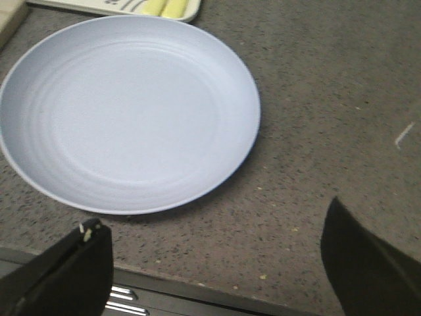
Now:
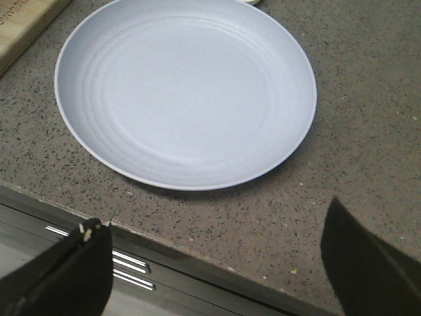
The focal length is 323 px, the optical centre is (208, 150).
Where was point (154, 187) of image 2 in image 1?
[114, 216]
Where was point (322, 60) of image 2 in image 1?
[264, 65]
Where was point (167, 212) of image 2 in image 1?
[131, 238]
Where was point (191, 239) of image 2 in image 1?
[158, 261]
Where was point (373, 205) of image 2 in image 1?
[330, 196]
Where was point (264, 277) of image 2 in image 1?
[235, 287]
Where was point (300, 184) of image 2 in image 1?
[259, 188]
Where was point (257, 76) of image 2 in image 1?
[204, 89]
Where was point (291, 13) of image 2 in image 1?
[230, 24]
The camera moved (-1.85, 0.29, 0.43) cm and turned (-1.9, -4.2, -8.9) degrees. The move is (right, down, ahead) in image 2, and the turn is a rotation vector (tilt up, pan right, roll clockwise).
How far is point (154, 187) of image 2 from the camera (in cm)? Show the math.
Match in image 1: (114, 216)
Lens distortion: small
Without the rotation = (114, 216) rotated by (1.9, 4.2, 8.9) degrees = (132, 191)
Shift in x = 132 - 154 = -22 px
Pixels from centre = 132 - 208 = -76 px
Depth = (focal length * move right - pixels from centre * move ahead) / shift = (323 * (-1.85) - (-76) * 0.43) / (-22) = (-597.55 - (-32.68)) / (-22) = -564.87 / (-22) = 25.7 cm
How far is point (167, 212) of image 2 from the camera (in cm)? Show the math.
Match in image 1: (131, 238)
Lens distortion: small
Without the rotation = (131, 238) rotated by (1.9, 4.2, 8.9) degrees = (145, 215)
Shift in x = 145 - 167 = -22 px
Pixels from centre = 145 - 208 = -63 px
Depth = (focal length * move right - pixels from centre * move ahead) / shift = (323 * (-1.85) - (-63) * 0.43) / (-22) = (-597.55 - (-27.09)) / (-22) = -570.46 / (-22) = 25.9 cm
